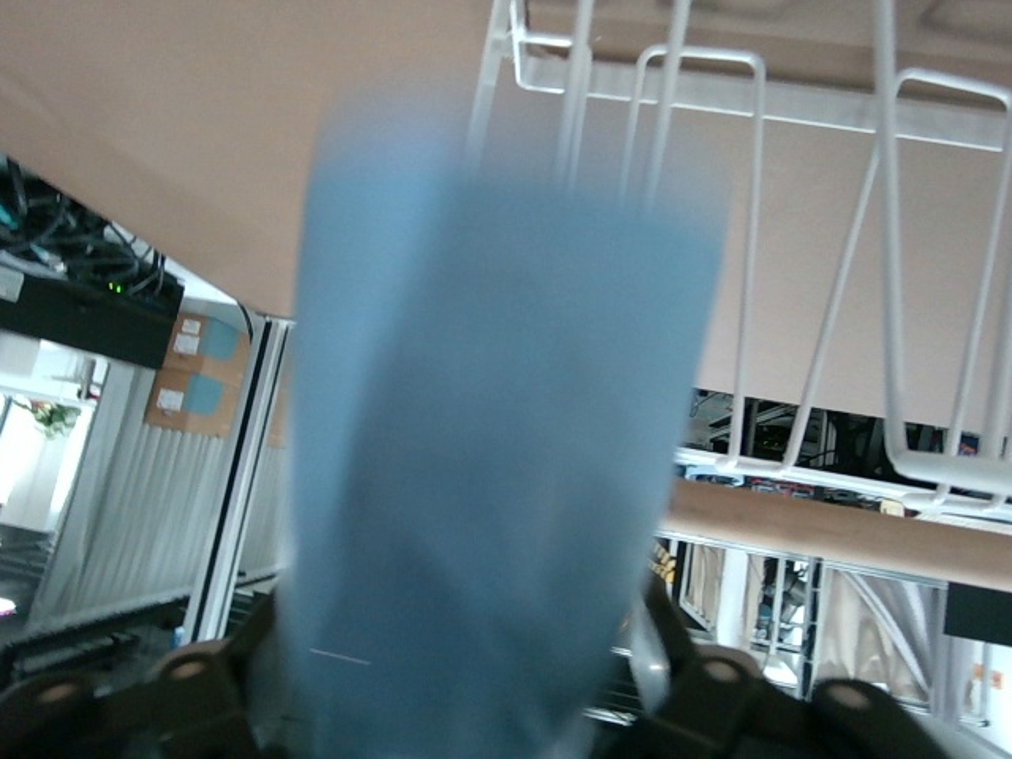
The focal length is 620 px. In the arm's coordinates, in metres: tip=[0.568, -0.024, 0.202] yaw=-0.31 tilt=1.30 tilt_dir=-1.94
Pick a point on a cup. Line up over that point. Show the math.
Cup: at (489, 459)
Where the gripper would land: above the image
Gap right in the image: about 0.001 m
Gap up in the image: about 0.084 m, ignoring height (the point only appears below the landing spot because of the viewpoint)
Image right, in the arm's axes = (cos(yaw), sin(yaw)) = (cos(-0.31), sin(-0.31)) = (0.952, -0.305)
Image up, in the arm's axes = (-sin(yaw), cos(yaw)) = (0.305, 0.952)
Move = gap right * image right + gap up * image up = 0.001 * (0.952, -0.305) + 0.084 * (0.305, 0.952) = (0.027, 0.080) m
Target = tip + move = (0.568, -0.024) + (0.027, 0.080) = (0.595, 0.056) m
Distance to move = sqrt(0.027^2 + 0.080^2) = 0.084 m
Lined up already (within 0.02 m)? 0.084 >= 0.02, so no
